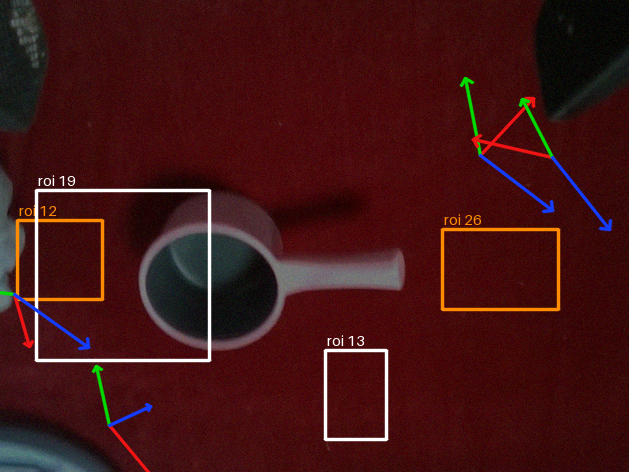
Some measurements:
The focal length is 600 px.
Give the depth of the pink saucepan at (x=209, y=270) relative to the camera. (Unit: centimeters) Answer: 41.5 cm.
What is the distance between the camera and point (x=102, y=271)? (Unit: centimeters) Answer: 42.0 cm.
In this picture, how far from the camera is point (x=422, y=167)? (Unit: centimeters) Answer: 38.1 cm.
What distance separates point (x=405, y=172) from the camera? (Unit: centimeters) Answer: 38.2 cm.
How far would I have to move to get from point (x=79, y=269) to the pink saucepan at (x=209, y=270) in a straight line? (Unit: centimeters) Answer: 9.1 cm.
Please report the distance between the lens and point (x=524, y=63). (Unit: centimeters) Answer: 34.9 cm.
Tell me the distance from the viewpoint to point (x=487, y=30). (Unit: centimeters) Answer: 34.1 cm.
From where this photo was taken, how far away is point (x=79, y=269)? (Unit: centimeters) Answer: 41.9 cm.
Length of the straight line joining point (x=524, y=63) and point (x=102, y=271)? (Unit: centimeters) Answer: 30.5 cm.
